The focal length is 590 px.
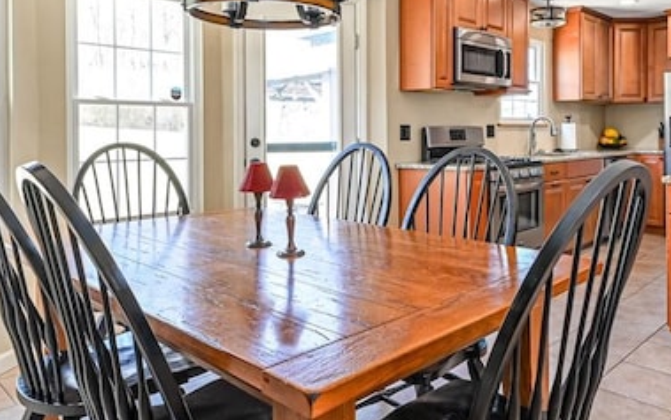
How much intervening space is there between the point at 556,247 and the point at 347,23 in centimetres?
327

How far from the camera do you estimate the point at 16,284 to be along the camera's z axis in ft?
4.83

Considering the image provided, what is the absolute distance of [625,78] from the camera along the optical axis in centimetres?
589

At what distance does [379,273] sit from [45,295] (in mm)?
750

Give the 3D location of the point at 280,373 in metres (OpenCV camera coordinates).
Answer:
(-0.08, 0.25, 0.96)

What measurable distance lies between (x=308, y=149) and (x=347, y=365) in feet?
9.52

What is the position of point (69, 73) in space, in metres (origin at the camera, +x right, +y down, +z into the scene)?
(-1.31, -0.69, 3.06)

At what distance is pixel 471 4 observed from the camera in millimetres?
4039

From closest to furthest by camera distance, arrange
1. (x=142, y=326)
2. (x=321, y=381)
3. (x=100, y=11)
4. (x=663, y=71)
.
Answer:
(x=321, y=381)
(x=142, y=326)
(x=100, y=11)
(x=663, y=71)

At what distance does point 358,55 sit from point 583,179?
8.04 feet

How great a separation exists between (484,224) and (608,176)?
9.86ft

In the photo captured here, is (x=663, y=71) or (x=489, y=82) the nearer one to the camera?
(x=489, y=82)

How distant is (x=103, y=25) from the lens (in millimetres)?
3181

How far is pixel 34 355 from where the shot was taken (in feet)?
5.10

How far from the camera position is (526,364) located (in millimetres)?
1464

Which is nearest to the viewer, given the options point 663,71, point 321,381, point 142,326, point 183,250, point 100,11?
point 321,381

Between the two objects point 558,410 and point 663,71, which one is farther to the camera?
point 663,71

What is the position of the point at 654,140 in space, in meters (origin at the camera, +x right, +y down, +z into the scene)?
(3.54, -0.76, 6.17)

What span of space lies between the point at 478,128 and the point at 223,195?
2.25 metres

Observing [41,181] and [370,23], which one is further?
[370,23]

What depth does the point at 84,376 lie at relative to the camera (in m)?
1.18

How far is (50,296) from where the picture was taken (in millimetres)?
1235

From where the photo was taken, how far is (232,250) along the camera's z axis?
186 cm
